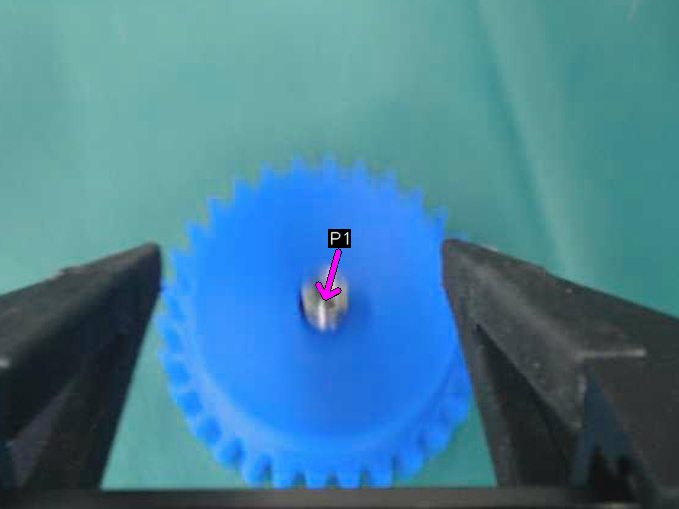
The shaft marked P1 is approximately 1.2 cm in width.
